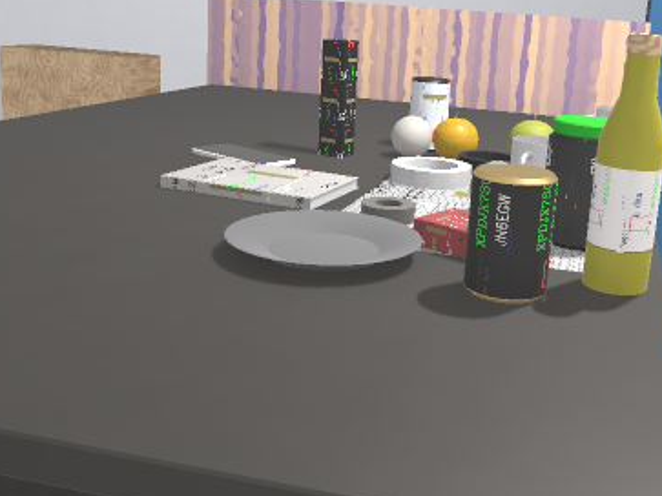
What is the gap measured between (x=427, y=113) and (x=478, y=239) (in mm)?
706

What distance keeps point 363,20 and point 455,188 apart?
3.415 feet

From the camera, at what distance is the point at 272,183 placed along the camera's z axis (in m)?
1.049

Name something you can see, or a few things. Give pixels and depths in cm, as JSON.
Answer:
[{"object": "box", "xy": [338, 97], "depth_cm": 128.3}, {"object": "plate", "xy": [323, 239], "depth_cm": 85.3}, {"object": "can", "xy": [509, 232], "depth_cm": 68.4}]

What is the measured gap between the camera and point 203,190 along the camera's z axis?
1.042 metres

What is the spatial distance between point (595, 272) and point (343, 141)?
0.634 m

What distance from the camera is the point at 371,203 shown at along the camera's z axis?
0.948m

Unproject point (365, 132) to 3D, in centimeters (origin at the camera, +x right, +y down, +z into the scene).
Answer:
(6.7, -22.1, 157.0)

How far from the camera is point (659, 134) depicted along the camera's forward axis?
69.7 cm

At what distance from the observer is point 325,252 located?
2.663 feet

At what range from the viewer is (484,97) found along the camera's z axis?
199.6 cm

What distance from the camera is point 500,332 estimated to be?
643 mm

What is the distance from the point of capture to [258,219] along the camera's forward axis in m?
0.871

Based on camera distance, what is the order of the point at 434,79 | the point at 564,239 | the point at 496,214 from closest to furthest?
the point at 496,214 → the point at 564,239 → the point at 434,79

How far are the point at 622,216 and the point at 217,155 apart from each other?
68.9 cm

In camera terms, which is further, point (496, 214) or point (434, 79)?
point (434, 79)

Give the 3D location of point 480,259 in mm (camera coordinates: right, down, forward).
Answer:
(128, 10, 704)

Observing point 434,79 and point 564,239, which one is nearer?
point 564,239
